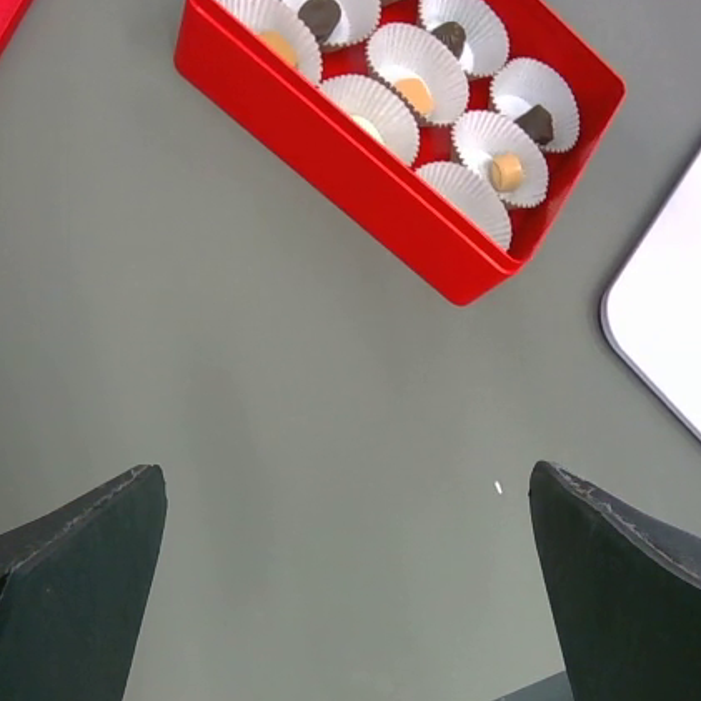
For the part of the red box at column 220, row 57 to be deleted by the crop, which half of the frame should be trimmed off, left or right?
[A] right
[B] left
B
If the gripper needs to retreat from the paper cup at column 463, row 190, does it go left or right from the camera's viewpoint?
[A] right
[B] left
B
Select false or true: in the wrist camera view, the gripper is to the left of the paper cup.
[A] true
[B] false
A
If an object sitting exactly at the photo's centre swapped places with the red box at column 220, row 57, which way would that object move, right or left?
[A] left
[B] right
A
